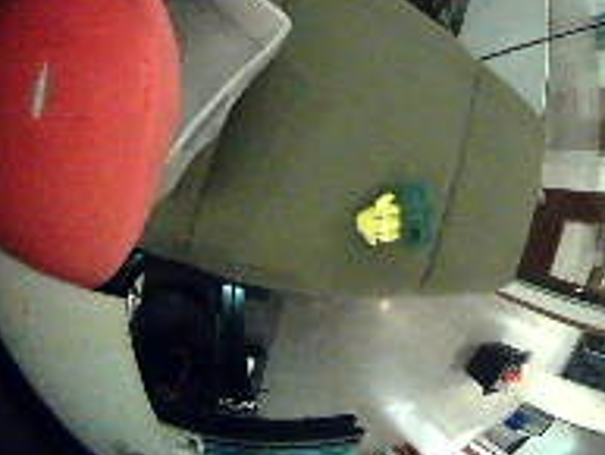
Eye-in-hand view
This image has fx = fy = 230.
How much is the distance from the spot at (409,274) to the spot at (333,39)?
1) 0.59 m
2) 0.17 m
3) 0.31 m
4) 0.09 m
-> 1)
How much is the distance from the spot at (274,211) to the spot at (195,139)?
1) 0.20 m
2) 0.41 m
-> 1)
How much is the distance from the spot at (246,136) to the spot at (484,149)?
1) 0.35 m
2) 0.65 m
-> 2)
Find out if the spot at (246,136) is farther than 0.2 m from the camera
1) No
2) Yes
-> 2)
